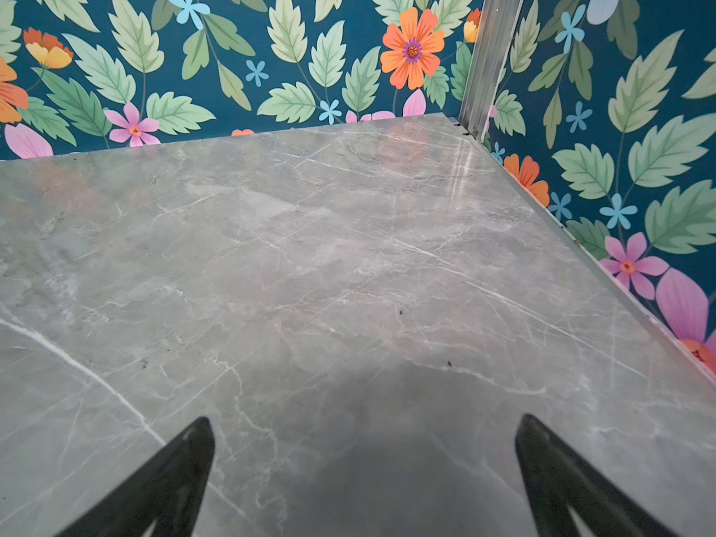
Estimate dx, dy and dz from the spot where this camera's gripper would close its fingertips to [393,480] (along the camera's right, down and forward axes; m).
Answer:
(0.018, 0.052, 0.060)

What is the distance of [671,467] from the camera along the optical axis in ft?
0.528

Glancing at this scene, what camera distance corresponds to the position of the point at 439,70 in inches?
15.87

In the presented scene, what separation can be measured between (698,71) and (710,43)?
1.6 centimetres

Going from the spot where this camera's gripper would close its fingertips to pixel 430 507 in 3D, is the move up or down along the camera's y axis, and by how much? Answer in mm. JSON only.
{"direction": "down", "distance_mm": 60}

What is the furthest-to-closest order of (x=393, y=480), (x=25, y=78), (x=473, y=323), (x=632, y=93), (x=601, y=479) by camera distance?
(x=25, y=78) > (x=632, y=93) > (x=473, y=323) > (x=393, y=480) > (x=601, y=479)

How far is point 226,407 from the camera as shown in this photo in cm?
17.7

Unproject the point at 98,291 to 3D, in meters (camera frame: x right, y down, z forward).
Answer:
(-0.198, 0.016, 0.228)

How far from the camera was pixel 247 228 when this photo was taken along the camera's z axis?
27.5 centimetres

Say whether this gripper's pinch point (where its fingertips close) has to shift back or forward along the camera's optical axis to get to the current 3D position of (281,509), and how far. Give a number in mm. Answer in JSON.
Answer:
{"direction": "forward", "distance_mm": 52}

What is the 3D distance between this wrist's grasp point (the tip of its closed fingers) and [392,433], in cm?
8.4

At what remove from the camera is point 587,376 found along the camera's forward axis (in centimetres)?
19.3

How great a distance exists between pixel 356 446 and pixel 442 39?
0.437 metres

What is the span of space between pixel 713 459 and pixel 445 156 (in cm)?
31.6

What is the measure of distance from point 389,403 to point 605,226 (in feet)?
0.883

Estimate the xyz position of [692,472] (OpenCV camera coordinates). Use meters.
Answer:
(0.175, 0.100, 0.160)

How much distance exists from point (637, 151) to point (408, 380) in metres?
0.278

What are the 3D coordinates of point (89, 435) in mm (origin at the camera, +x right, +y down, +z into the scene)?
(-148, 85, 167)

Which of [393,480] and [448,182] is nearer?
[393,480]

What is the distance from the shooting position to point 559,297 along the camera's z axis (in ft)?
0.772

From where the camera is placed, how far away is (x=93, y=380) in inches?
7.30

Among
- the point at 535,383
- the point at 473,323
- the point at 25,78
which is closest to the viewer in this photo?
the point at 535,383

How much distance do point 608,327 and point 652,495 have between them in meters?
0.100

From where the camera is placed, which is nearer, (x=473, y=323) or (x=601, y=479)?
(x=601, y=479)

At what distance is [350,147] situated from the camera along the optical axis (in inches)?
14.80

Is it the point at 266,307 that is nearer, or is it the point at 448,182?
the point at 266,307

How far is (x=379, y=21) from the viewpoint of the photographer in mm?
352
